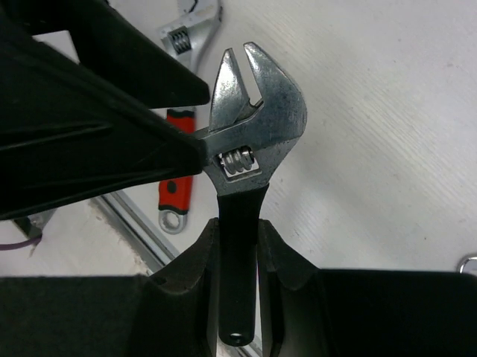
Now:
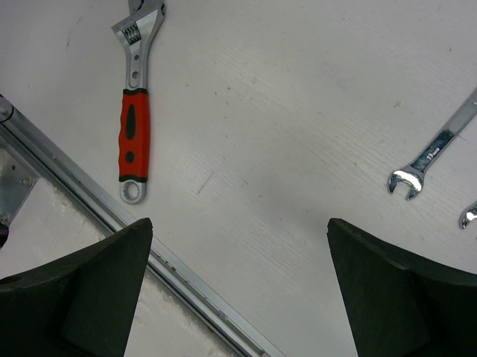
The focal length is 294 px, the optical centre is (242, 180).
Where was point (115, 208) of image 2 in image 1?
[152, 231]
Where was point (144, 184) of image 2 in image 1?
[185, 215]
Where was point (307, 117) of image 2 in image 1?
[379, 178]
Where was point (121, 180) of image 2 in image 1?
[160, 208]
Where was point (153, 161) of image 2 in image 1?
[196, 192]
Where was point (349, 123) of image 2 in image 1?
[427, 194]
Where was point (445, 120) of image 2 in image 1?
out of view
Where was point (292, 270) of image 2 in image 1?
hidden
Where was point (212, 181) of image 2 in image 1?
hidden
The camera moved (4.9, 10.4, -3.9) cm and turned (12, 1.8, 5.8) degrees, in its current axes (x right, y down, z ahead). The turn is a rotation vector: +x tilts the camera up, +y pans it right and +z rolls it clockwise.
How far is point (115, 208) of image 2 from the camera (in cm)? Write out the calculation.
In image 1: (152, 231)
Lens distortion: small
Corrected for the turn = (152, 231) rotated by (-12, -1.8, -5.8) degrees = (145, 309)
Shift in y = 309 − 208 = 101 px
Pixels from centre = 309 − 180 = 129 px
Depth = (focal length × move down − pixels from centre × move ahead) ÷ shift = (294 × 10.4 − 129 × (-3.9)) ÷ 101 = (3057.6 − (-503.1)) ÷ 101 = 3560.7 ÷ 101 = 35.3 cm
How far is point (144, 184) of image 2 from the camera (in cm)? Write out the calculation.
In image 1: (185, 215)
Lens distortion: small
Corrected for the turn = (185, 215) rotated by (-12, -1.8, -5.8) degrees = (179, 287)
Shift in y = 287 − 184 = 103 px
Pixels from centre = 287 − 180 = 107 px
Depth = (focal length × move down − pixels from centre × move ahead) ÷ shift = (294 × 10.4 − 107 × (-3.9)) ÷ 103 = (3057.6 − (-417.3)) ÷ 103 = 3474.9 ÷ 103 = 33.7 cm
